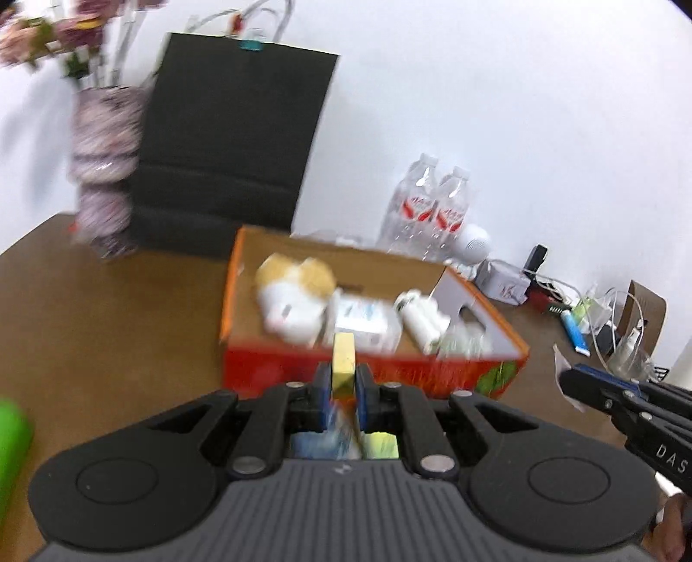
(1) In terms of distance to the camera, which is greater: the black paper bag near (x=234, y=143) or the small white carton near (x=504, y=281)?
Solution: the small white carton
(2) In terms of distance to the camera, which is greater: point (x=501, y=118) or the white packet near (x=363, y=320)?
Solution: point (x=501, y=118)
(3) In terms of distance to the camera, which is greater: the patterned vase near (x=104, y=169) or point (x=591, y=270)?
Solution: point (x=591, y=270)
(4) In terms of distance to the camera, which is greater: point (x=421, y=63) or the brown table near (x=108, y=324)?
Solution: point (x=421, y=63)
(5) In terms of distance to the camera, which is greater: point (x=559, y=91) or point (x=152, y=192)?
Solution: point (x=559, y=91)
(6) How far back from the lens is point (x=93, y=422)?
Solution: 18.5cm
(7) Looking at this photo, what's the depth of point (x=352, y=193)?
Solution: 56.3cm
